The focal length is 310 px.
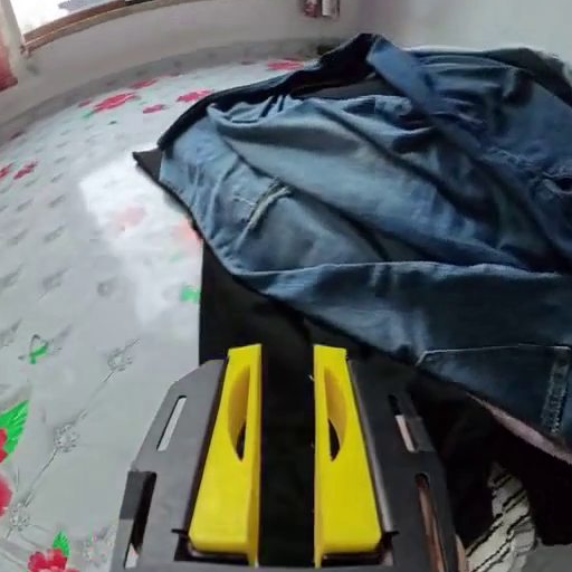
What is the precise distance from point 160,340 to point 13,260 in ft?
1.666

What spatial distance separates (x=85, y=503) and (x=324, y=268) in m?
0.462

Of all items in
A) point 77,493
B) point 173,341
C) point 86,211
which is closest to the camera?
point 77,493

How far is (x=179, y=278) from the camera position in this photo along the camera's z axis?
0.555m

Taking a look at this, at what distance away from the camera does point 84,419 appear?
0.378m

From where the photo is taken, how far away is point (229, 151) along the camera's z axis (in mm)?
584

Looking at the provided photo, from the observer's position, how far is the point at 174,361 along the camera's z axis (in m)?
0.448

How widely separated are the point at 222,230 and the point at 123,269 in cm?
21.8

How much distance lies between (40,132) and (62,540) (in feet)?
5.499

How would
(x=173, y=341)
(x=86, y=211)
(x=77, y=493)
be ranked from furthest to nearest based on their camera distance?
1. (x=86, y=211)
2. (x=173, y=341)
3. (x=77, y=493)

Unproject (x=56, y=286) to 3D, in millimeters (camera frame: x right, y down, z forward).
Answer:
(-467, -21, 543)

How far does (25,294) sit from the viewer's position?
532 millimetres

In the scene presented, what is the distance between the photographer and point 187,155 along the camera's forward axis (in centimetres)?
65.2

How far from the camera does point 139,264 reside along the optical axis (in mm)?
579

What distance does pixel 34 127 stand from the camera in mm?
1239

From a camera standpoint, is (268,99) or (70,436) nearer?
(70,436)

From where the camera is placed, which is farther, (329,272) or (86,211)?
(86,211)

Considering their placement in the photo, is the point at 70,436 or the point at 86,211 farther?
the point at 86,211

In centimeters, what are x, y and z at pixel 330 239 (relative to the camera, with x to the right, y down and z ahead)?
(5.8, -6.3, 41.9)

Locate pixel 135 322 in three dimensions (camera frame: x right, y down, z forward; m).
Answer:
(-0.254, 0.054, 0.492)

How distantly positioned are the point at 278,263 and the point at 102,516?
0.439m

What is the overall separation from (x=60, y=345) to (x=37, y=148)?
1136 mm

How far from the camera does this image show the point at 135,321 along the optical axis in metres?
0.493
